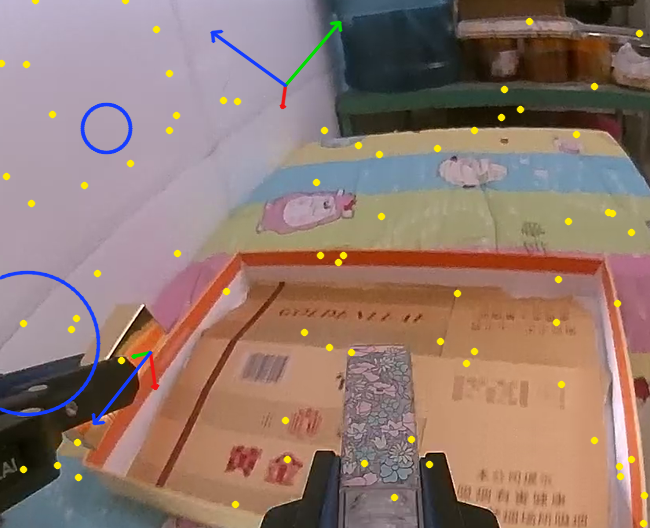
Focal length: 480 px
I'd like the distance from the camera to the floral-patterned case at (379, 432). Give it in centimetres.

11.8

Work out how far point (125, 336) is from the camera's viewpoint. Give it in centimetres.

18.2

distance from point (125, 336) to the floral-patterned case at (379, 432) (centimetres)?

11.5

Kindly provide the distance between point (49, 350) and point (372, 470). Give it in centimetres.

33.2

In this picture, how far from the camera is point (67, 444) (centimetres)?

30.6

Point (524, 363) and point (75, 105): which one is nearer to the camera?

point (524, 363)

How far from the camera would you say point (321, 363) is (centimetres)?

31.7

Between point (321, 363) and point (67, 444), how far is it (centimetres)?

20.3

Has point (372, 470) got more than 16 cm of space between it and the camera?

no

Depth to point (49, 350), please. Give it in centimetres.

34.3

